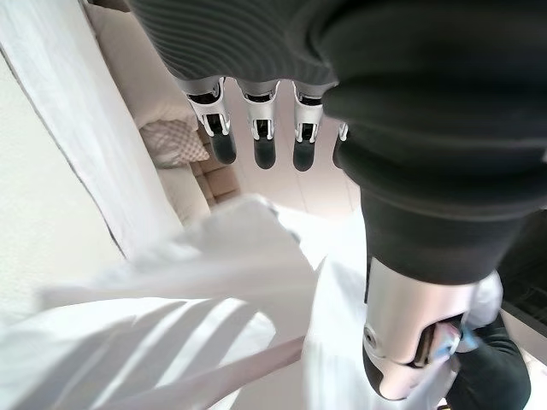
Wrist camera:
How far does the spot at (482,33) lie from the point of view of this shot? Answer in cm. The spot at (482,33) sits about 3.9 centimetres away.
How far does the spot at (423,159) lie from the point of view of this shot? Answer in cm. The spot at (423,159) sits about 5.2 centimetres away.
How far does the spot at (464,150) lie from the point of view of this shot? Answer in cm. The spot at (464,150) sits about 4.7 centimetres away.
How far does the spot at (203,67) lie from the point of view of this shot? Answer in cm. The spot at (203,67) sits about 8.2 centimetres away.
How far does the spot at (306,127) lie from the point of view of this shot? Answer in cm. The spot at (306,127) sits about 16.7 centimetres away.
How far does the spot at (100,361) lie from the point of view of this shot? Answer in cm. The spot at (100,361) sits about 13.6 centimetres away.
